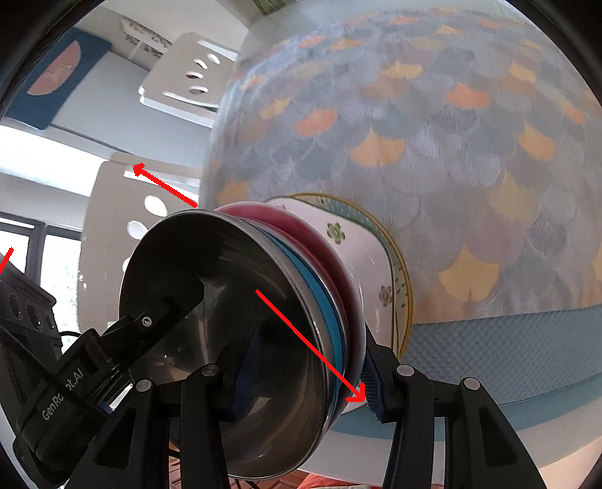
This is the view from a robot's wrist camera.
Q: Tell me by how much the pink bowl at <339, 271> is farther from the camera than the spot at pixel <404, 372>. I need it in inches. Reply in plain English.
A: 0.9 in.
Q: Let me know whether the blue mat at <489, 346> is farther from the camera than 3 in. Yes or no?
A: yes
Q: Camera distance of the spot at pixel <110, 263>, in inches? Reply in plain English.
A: Depth: 11.5 in.
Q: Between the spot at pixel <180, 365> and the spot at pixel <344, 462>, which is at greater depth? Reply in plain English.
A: The spot at pixel <344, 462> is more distant.
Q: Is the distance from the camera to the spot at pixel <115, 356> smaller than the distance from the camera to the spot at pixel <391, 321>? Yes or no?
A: yes
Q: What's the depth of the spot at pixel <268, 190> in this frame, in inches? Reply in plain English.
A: The camera is 10.2 in from the spot at pixel <268, 190>.
